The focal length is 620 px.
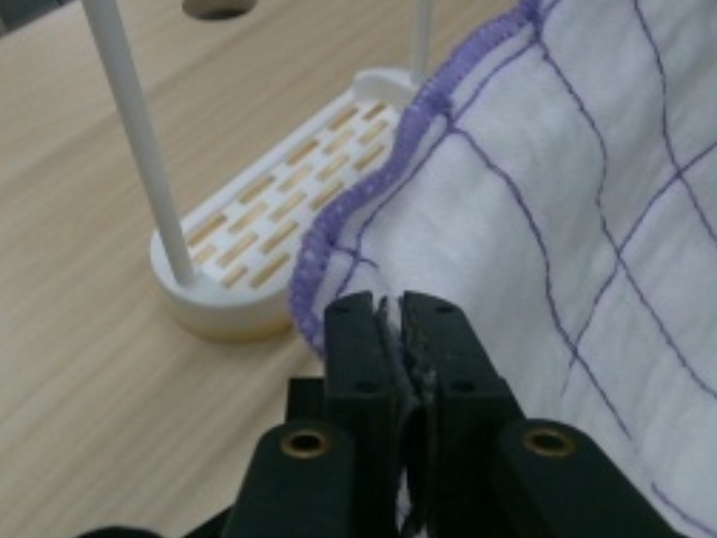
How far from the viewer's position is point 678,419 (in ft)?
0.687

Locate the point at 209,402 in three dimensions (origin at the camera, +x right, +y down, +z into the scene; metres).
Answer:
(-0.055, 0.049, 0.223)

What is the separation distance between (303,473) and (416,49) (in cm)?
25.7

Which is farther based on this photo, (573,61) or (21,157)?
(21,157)

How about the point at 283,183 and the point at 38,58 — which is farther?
the point at 38,58

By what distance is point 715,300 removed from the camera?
0.751 feet

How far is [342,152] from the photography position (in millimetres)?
292

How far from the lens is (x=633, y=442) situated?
200 mm

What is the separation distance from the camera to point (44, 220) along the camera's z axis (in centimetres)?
28.1

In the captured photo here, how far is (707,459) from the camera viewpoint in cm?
20.5

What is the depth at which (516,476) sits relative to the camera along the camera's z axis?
64mm

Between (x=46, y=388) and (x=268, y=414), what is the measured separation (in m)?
0.085

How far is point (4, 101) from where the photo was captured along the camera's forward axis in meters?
0.341

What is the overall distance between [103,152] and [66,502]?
0.181 meters

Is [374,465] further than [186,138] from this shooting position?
No

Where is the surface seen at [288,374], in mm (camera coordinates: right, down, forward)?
(-26, 40, 231)
